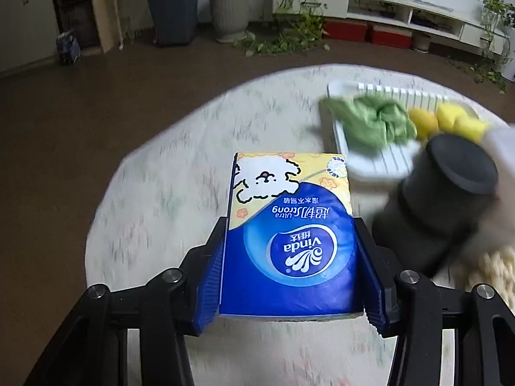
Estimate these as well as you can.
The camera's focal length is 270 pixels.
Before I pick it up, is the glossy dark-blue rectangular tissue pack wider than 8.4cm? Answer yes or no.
no

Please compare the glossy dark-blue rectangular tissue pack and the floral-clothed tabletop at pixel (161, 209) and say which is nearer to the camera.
the glossy dark-blue rectangular tissue pack

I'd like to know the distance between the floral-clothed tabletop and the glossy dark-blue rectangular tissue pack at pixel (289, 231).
20.3cm

